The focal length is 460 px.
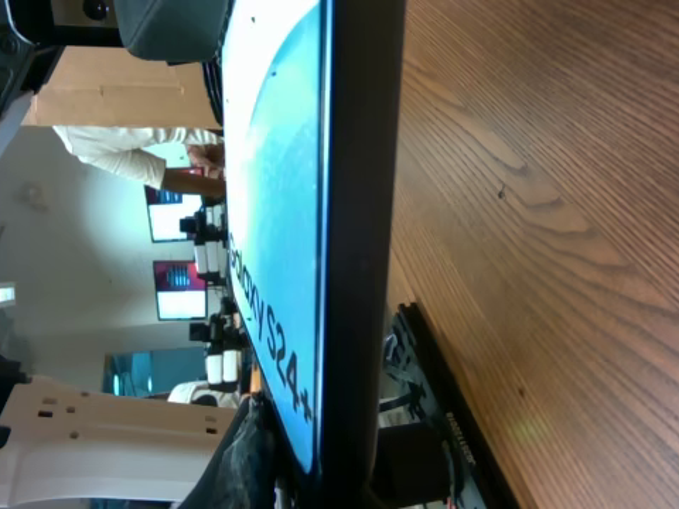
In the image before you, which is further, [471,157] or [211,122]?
[211,122]

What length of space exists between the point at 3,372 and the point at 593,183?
1.245 feet

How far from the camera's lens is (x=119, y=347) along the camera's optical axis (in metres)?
4.16

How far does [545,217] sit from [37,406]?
0.35m

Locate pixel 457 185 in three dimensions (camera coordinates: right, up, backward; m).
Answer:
(0.102, 0.060, -0.411)

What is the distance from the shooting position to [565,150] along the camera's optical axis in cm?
29.5

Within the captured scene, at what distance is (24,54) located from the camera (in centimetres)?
16.1

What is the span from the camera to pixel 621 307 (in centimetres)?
26.4

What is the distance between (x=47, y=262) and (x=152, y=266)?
0.93 meters

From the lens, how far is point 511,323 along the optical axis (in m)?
0.35

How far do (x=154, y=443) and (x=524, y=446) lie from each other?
0.26 meters

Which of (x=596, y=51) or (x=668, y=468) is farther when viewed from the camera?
(x=596, y=51)

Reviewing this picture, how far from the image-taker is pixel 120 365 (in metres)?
4.09

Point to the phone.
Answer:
(343, 212)

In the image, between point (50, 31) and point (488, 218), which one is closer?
point (50, 31)

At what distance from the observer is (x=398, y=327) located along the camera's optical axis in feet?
1.65

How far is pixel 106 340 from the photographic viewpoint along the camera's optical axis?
4120 millimetres

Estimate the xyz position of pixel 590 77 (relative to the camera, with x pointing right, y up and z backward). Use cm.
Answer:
(14.3, 10.2, -27.4)
